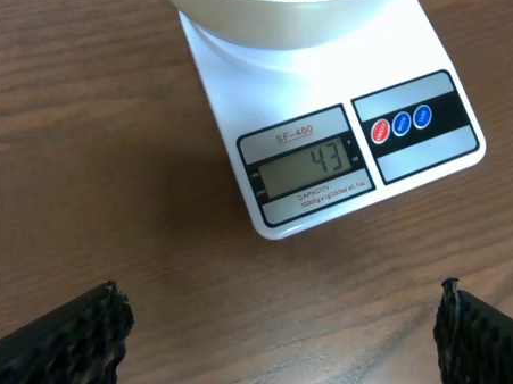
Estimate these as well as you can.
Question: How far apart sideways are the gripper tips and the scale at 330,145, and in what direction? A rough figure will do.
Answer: 26mm right.

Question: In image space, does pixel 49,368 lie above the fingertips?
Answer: No.

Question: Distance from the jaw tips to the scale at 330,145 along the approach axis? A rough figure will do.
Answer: 134mm.

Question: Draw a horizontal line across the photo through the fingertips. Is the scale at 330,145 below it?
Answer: No.

